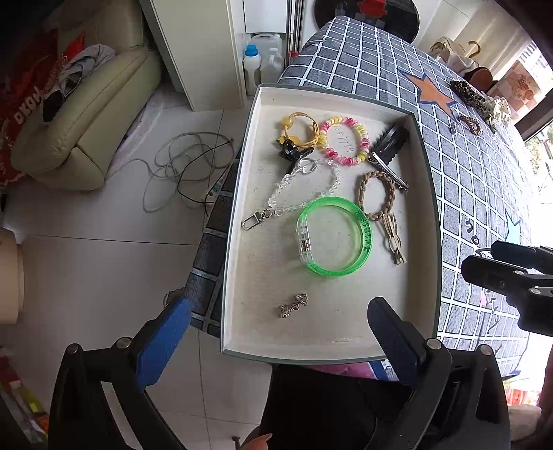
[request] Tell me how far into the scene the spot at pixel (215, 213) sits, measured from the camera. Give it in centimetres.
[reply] Roughly 21.8 centimetres
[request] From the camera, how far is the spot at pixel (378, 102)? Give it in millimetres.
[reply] Roughly 217 millimetres
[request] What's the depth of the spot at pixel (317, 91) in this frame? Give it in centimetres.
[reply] Roughly 21.8 centimetres
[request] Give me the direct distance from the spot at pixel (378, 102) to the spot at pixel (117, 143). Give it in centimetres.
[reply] Roughly 101.6 centimetres
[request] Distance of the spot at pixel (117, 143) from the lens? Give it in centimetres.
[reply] Roughly 69.4 centimetres
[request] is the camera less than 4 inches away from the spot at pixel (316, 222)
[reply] No
